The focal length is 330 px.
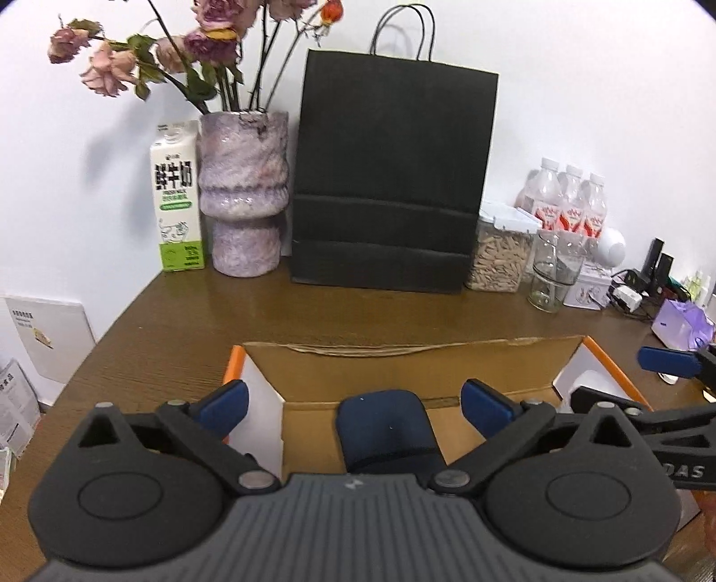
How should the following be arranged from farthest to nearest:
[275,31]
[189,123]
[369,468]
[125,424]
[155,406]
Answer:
[189,123] > [275,31] > [155,406] > [369,468] > [125,424]

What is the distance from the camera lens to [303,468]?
0.750ft

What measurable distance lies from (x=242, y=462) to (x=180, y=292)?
0.441 metres

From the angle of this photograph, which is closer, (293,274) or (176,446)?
(176,446)

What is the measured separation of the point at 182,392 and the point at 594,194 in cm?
72.5

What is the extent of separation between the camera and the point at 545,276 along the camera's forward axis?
1.560 ft

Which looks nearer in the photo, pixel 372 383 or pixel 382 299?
pixel 372 383

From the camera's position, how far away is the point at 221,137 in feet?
1.229

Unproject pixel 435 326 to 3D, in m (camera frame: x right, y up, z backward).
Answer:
(0.102, -0.035, -0.420)

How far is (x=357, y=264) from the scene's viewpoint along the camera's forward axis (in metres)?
0.476

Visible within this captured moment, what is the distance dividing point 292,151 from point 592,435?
0.491 m

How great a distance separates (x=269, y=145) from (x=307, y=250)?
0.518ft

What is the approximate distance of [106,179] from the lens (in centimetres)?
50.1

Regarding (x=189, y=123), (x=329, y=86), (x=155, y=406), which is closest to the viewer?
(x=155, y=406)

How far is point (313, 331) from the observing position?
39.3cm

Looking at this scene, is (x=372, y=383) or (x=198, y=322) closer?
(x=372, y=383)

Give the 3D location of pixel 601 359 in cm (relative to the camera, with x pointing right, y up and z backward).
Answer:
(24.2, -5.9, -26.0)

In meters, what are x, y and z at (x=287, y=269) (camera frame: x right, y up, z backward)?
(-0.109, 0.048, -0.526)

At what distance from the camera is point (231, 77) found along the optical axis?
328mm

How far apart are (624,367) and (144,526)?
0.528 meters

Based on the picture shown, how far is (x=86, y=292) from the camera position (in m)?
0.627

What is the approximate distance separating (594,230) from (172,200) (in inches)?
29.27

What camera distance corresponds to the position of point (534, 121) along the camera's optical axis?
46.9 cm
